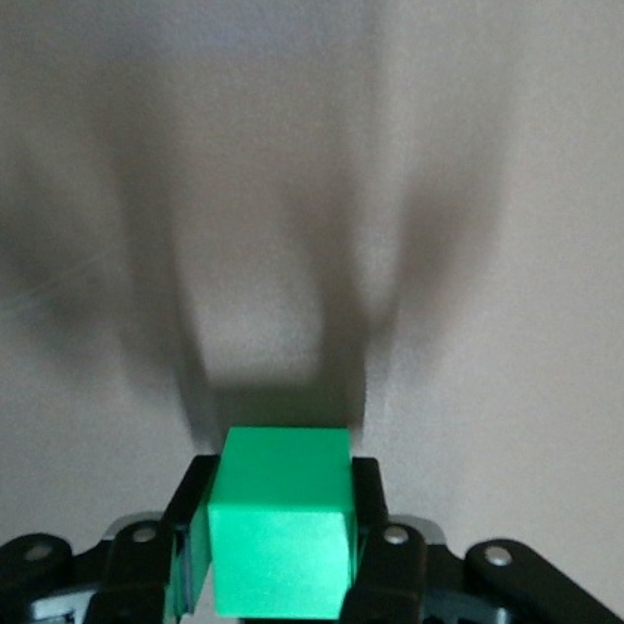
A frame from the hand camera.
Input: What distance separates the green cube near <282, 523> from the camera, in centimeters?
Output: Looks like 12.9 centimeters.
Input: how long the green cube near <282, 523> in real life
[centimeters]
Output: About 4.8 centimeters.
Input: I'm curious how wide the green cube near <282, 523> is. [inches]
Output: Just about 1.3 inches.
